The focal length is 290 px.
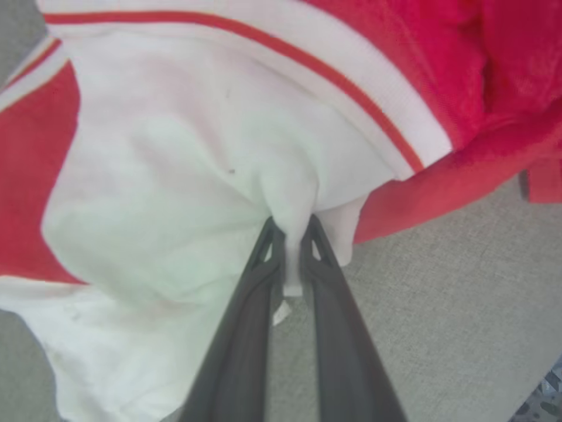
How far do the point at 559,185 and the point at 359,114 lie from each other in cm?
10.8

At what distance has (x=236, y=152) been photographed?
0.099 m

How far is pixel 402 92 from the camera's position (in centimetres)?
8.2

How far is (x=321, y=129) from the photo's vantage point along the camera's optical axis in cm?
8.9

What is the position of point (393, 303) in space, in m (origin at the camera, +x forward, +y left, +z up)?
(0.142, -0.057, -0.047)

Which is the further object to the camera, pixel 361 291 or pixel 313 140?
pixel 361 291

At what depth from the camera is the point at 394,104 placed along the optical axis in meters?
0.084

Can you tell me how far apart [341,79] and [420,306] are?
0.120 m

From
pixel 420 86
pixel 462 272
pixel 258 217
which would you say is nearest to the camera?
pixel 420 86

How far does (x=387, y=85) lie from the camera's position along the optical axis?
3.21 inches

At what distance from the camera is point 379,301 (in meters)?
0.142

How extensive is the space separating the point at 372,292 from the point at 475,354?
0.262 ft

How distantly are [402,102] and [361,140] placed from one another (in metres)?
0.017

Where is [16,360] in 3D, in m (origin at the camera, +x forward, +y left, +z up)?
(0.164, 0.147, -0.083)

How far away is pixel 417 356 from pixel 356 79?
0.148 metres

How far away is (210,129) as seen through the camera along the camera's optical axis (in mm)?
98

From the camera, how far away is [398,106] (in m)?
0.084

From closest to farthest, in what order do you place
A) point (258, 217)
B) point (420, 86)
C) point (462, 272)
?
point (420, 86) → point (258, 217) → point (462, 272)

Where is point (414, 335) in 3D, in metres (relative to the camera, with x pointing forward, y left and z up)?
(0.148, -0.071, -0.067)

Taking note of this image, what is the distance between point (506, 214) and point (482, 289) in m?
0.042

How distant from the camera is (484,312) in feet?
0.480

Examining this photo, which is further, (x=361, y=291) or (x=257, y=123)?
(x=361, y=291)
